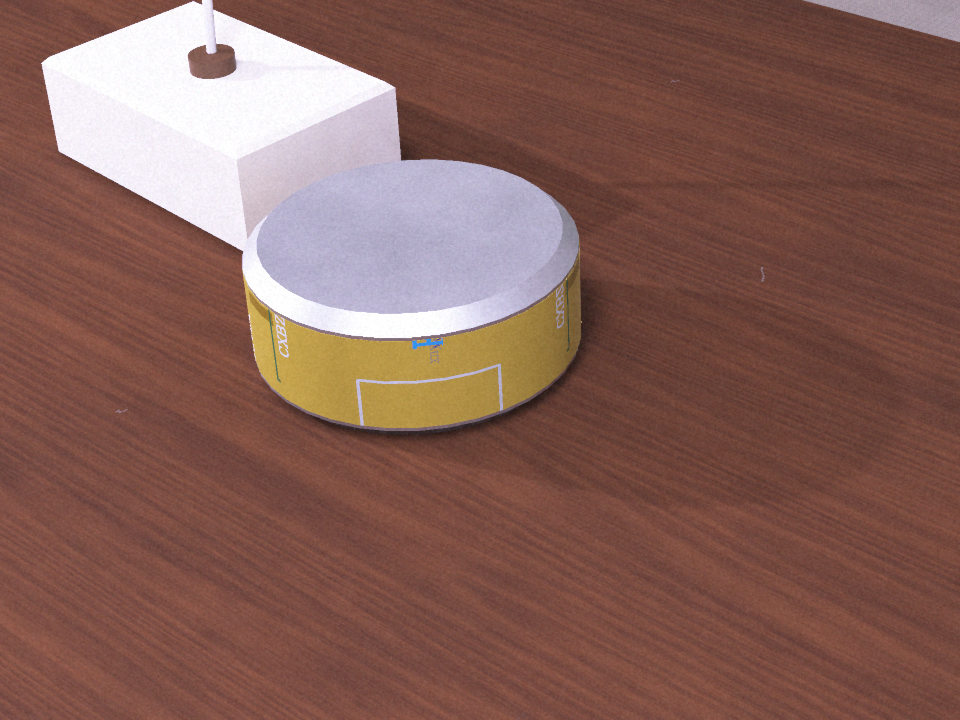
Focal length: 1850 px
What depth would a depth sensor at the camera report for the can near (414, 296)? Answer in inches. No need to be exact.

17 inches

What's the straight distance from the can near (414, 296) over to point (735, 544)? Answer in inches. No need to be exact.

4 inches

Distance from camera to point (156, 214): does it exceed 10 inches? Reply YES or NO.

YES

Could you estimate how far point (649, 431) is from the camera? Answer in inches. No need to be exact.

18 inches

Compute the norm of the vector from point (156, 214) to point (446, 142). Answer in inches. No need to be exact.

4 inches

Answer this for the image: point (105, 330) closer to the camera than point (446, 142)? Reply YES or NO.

YES

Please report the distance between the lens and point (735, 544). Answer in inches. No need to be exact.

16 inches

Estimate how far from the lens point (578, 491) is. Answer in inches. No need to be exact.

17 inches

